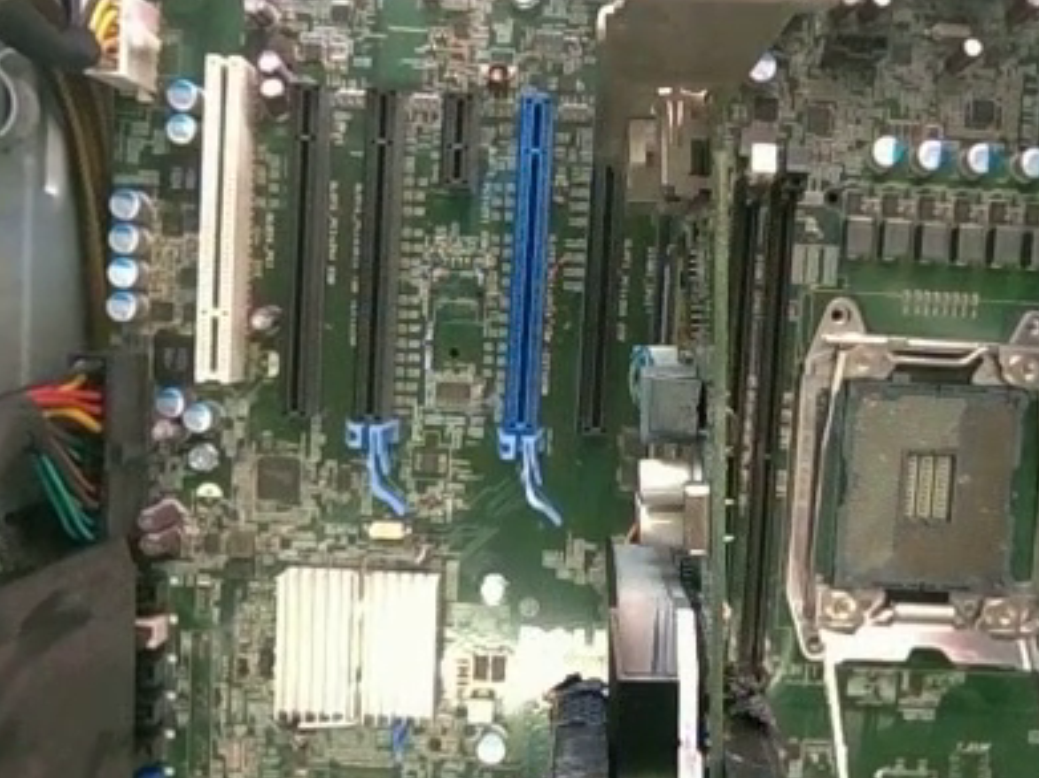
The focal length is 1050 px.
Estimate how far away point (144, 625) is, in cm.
28.8
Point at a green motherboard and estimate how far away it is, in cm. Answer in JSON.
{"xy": [421, 412], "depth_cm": 29.3}
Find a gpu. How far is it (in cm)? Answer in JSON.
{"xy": [660, 681], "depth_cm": 12.8}
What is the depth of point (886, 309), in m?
0.294
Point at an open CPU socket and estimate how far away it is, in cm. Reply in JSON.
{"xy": [926, 479], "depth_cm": 29.7}
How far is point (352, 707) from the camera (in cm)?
29.5
